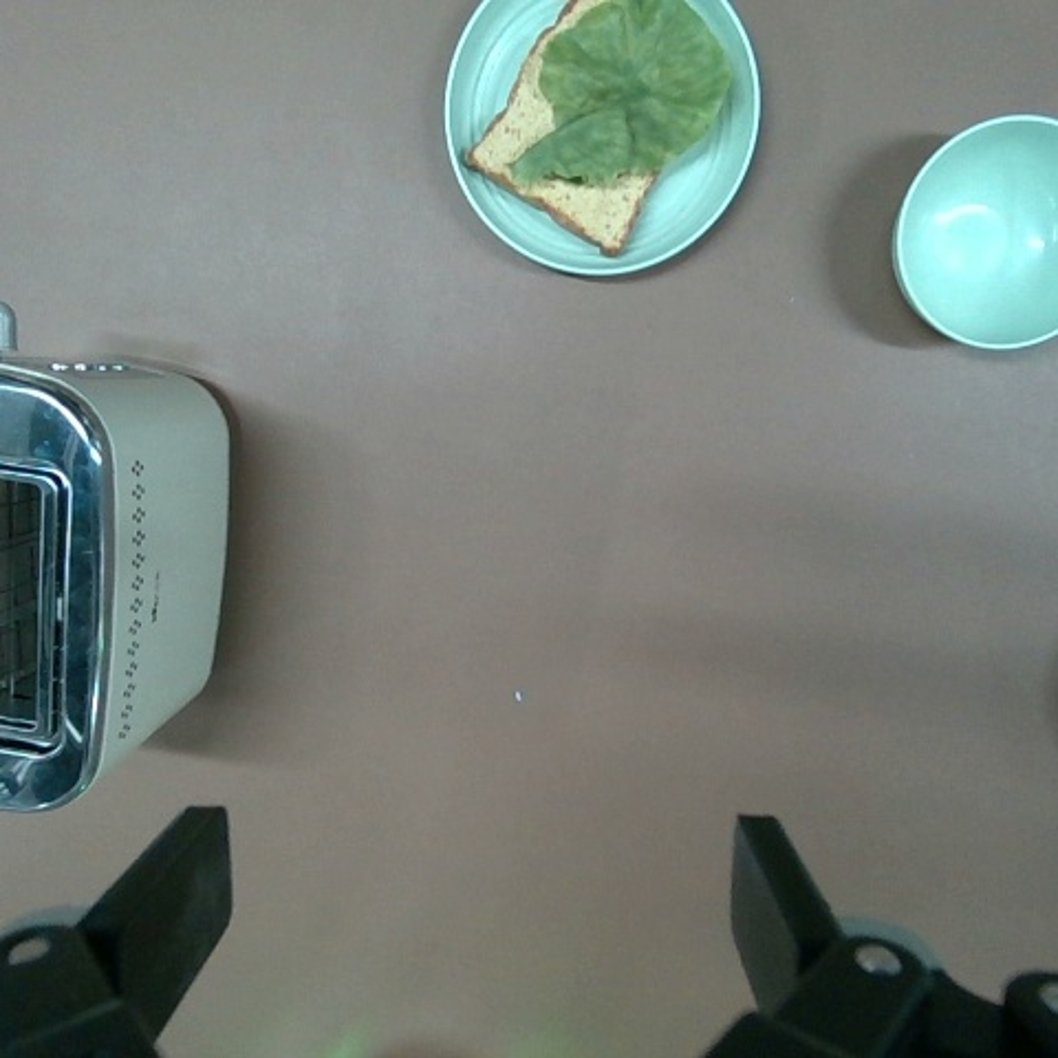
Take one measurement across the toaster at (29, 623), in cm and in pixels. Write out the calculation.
Physical span ~ 25.5 cm
Endpoints: (29, 360), (29, 810)
Span in pixels = 810 - 360 = 450 px
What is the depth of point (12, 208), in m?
0.589
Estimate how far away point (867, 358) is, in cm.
57.8
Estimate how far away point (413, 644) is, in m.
0.634
